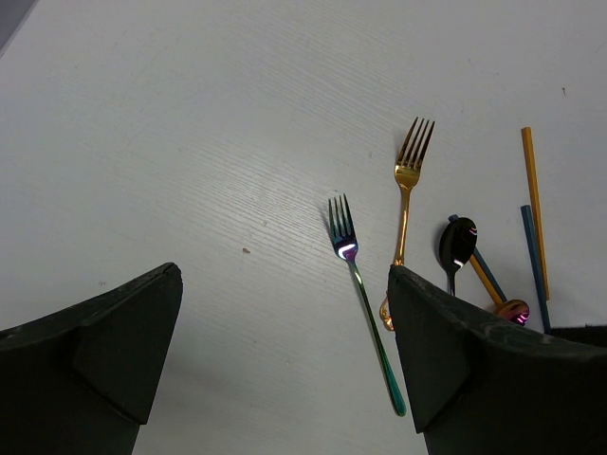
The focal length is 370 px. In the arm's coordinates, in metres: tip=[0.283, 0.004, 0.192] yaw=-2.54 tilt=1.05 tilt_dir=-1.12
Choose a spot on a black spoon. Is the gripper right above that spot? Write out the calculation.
Black spoon: at (458, 239)
Going straight down, the gripper lands at: (239, 280)
Error right in the image ≈ 0.202 m
Error up in the image ≈ 0.040 m
Image right, in the arm's axes = (cos(yaw), sin(yaw)) = (cos(-2.54), sin(-2.54)) = (-0.824, -0.566)
Image up, in the arm's axes = (-sin(yaw), cos(yaw)) = (0.566, -0.824)
Move = error right × image right + error up × image up = 0.202 × (-0.824, -0.566) + 0.040 × (0.566, -0.824) = (-0.144, -0.147) m
Target = tip + move = (0.283, 0.004) + (-0.144, -0.147) = (0.139, -0.143) m
Length of the move = √((-0.144)² + (-0.147)²) = 0.206 m
Lined up (within 0.02 m)? 0.206 ≥ 0.02, so no
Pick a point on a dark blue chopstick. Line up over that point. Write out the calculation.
Dark blue chopstick: at (527, 218)
Going straight down, the gripper lands at: (239, 280)
Error right in the image ≈ 0.297 m
Error up in the image ≈ 0.067 m
Image right, in the arm's axes = (cos(yaw), sin(yaw)) = (cos(-2.54), sin(-2.54)) = (-0.824, -0.566)
Image up, in the arm's axes = (-sin(yaw), cos(yaw)) = (0.566, -0.824)
Move = error right × image right + error up × image up = 0.297 × (-0.824, -0.566) + 0.067 × (0.566, -0.824) = (-0.207, -0.223) m
Target = tip + move = (0.283, 0.004) + (-0.207, -0.223) = (0.076, -0.219) m
Length of the move = √((-0.207)² + (-0.223)²) = 0.304 m
Already lined up (within 0.02 m)? 0.304 ≥ 0.02, so no
